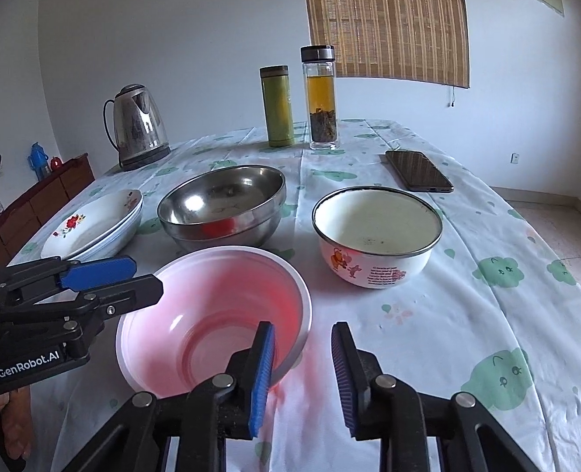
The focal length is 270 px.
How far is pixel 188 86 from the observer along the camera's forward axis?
1664 millimetres

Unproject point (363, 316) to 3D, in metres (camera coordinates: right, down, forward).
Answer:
(0.054, 0.058, 0.185)

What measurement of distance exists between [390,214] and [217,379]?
216mm

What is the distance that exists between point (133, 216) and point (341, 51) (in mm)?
1837

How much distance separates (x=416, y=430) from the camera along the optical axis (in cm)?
4.9

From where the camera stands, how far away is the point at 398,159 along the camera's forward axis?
42.9 cm

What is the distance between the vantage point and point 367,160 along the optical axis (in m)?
0.45

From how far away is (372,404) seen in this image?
67 millimetres

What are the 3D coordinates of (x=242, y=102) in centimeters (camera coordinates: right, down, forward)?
(-34.5, -96.0, 172.8)

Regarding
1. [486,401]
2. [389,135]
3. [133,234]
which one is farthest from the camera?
[389,135]

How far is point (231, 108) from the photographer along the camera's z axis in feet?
5.76

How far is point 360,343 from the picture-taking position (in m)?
0.17

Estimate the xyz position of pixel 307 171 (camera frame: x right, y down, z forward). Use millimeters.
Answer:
(27, -101, 413)

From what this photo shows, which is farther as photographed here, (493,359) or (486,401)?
(493,359)

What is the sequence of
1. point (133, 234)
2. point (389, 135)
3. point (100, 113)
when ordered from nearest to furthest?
point (133, 234) → point (389, 135) → point (100, 113)

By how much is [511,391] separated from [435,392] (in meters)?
0.06

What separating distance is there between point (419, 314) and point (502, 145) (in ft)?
7.82

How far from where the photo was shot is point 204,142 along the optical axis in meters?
0.74

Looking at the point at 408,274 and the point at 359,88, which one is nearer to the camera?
the point at 408,274

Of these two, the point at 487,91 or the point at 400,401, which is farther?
the point at 487,91

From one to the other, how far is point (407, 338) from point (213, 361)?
0.13 m

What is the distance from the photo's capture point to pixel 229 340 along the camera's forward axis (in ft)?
0.56

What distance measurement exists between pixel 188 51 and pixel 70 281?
2.03 m
